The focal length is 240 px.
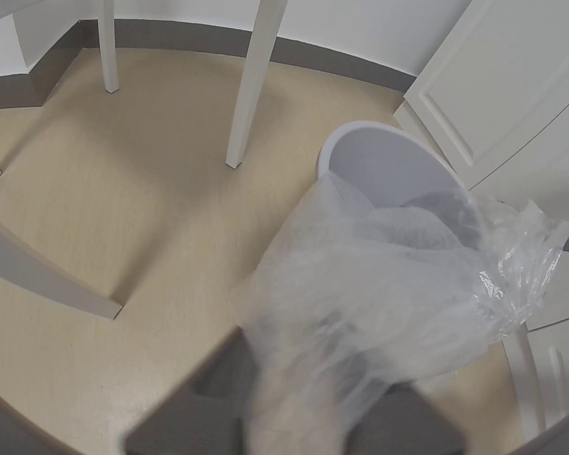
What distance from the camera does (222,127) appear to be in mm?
497

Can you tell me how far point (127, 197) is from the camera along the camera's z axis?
0.37 meters

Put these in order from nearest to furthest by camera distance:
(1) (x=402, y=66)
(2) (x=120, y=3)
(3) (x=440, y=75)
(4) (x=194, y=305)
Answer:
(4) (x=194, y=305)
(2) (x=120, y=3)
(3) (x=440, y=75)
(1) (x=402, y=66)

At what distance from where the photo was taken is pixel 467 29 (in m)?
0.41

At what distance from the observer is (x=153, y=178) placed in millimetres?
396

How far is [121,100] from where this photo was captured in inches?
17.37

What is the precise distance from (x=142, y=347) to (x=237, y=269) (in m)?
0.18

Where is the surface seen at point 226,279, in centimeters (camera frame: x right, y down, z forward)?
(-8.9, 8.1, 37.1)

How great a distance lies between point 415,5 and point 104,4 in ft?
3.01

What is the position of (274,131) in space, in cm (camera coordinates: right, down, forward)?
(-2.6, -22.8, 54.2)

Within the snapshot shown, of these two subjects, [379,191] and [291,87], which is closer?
[379,191]

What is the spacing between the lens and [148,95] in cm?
47.1

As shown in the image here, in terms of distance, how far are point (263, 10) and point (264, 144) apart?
31.4cm

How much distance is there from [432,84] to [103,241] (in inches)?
35.76

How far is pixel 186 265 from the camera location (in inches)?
14.11

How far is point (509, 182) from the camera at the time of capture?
432 millimetres

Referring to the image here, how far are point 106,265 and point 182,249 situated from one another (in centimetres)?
12.1

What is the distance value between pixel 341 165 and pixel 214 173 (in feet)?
0.83

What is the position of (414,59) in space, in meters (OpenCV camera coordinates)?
(0.541, -0.675, 0.753)

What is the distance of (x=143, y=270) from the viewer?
1.096 ft

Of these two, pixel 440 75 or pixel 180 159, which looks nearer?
pixel 180 159

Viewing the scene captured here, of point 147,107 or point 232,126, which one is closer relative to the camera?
point 232,126

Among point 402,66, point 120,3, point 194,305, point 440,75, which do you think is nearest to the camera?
point 194,305
